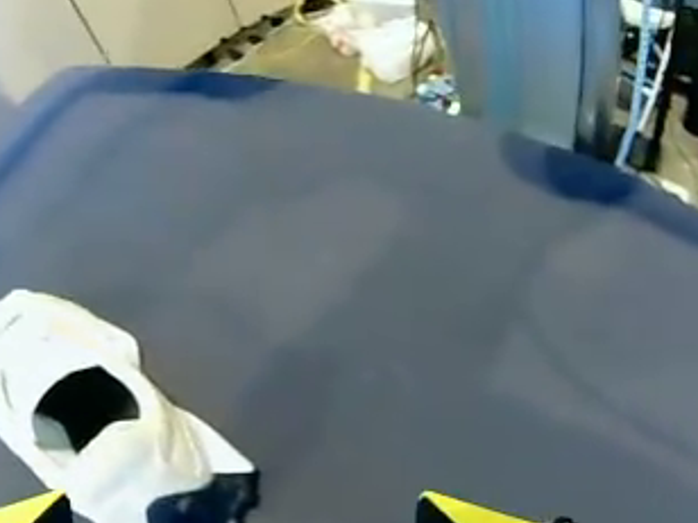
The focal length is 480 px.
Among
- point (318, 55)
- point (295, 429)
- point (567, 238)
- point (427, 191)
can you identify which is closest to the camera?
point (295, 429)

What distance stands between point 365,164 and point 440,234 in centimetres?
11.5

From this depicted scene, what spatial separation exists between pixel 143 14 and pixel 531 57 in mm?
2089

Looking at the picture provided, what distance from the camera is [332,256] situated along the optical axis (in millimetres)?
383

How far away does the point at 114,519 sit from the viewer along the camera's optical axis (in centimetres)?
18.9

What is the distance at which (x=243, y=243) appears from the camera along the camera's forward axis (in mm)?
411

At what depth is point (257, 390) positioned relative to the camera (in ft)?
1.036

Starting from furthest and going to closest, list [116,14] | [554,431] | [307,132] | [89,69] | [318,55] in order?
[318,55] → [116,14] → [89,69] → [307,132] → [554,431]

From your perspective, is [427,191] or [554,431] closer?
[554,431]

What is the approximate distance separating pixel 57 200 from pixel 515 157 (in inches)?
21.11

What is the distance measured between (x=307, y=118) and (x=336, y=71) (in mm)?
1819

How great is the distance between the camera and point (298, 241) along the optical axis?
0.402 m

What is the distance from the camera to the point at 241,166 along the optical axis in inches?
19.18

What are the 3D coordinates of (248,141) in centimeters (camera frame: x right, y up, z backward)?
(-10.8, 13.5, -51.6)

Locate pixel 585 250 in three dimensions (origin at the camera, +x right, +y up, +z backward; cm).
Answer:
(18.9, 1.4, -34.9)

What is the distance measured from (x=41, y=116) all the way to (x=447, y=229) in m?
0.791

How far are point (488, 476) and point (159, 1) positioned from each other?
8.302ft

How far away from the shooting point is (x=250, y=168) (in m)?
0.481

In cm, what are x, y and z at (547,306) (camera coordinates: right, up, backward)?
(14.3, -2.8, -32.2)

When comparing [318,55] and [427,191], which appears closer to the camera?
[427,191]

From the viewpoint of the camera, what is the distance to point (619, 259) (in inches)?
13.29

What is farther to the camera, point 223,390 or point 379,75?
point 379,75

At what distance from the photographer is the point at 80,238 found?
1.533ft
